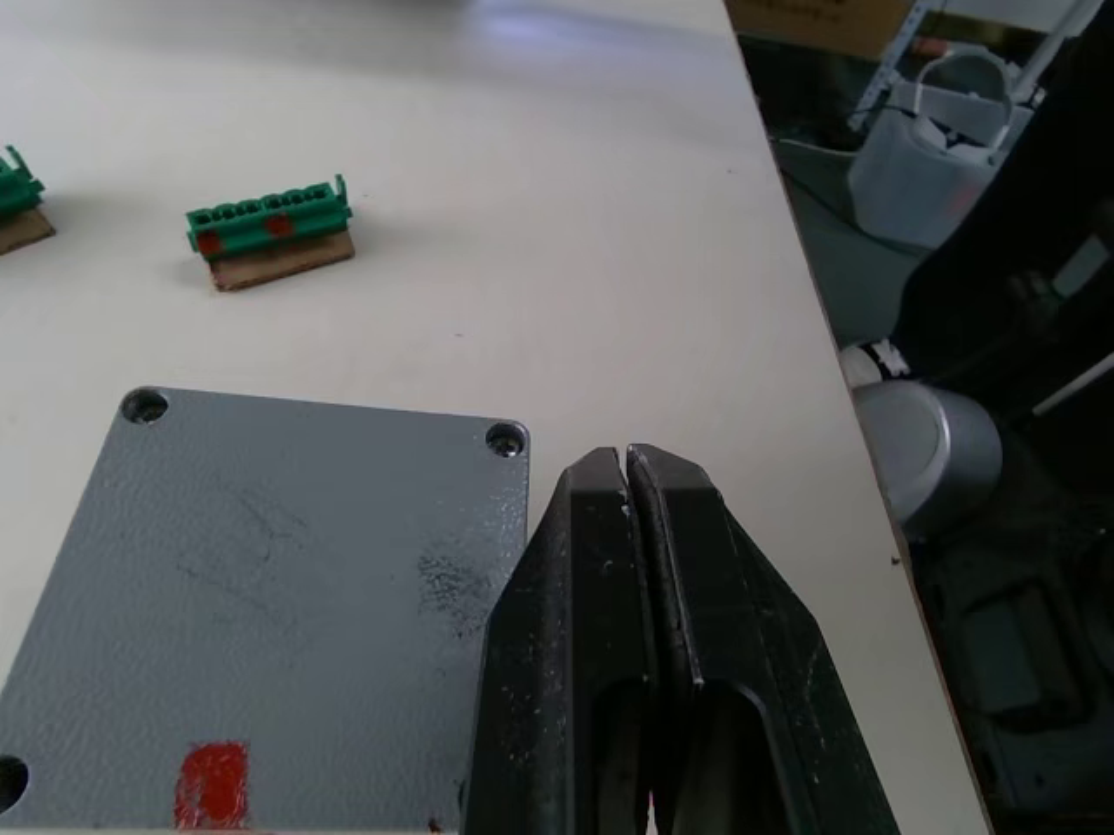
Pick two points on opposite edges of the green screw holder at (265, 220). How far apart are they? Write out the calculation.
Real size ≈ 4.7 cm
Endpoints: (191, 239), (346, 201)
Size in the image = sqrt((346 - 191)^2 + (239 - 201)^2) = 160 px
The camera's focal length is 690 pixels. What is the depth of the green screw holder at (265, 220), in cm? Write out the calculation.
Depth = focal length * real size / size in the image = 690 * 4.7 / 160 = 20.3 cm
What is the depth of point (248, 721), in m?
0.093
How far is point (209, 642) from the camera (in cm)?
9.8
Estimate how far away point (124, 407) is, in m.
0.118
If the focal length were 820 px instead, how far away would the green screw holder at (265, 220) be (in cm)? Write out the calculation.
Depth = focal length * real size / size in the image = 820 * 4.7 / 160 = 24.1 cm
